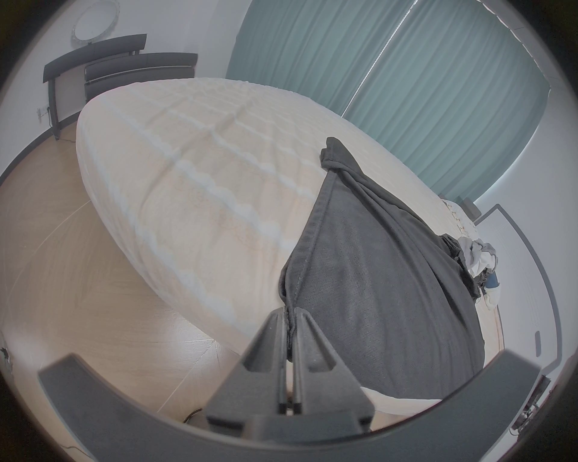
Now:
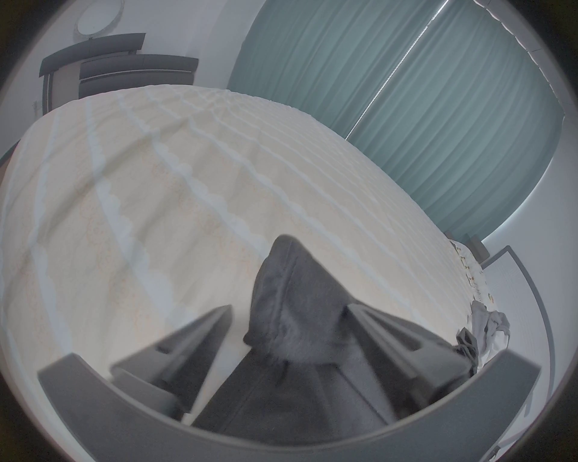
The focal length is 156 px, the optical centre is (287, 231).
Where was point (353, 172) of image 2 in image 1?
[350, 137]
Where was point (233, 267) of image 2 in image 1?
[310, 153]
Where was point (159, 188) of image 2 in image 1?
[268, 128]
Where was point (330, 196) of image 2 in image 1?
hidden
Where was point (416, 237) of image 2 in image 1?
[401, 178]
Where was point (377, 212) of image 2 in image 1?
[368, 157]
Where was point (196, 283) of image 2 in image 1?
[301, 153]
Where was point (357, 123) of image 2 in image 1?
[350, 102]
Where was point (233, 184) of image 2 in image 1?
[295, 132]
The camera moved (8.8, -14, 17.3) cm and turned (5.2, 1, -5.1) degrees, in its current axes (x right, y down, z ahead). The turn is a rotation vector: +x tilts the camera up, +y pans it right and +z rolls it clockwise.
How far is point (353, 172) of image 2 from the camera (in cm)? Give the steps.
Match in image 1: (350, 137)
Lens distortion: too large to triangulate
Depth by eye ~ 42.7 cm
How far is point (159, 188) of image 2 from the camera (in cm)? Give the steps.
Match in image 1: (268, 128)
Lens distortion: too large to triangulate
Depth by eye ~ 11.2 cm
